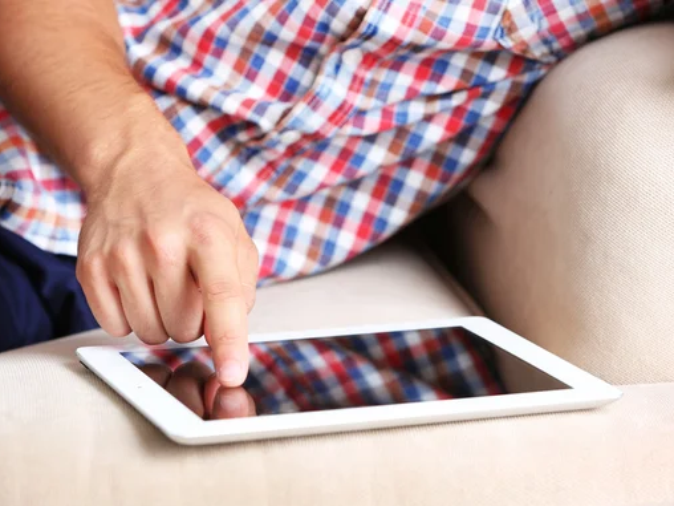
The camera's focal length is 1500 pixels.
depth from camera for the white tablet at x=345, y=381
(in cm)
I'd say 80.2 cm.

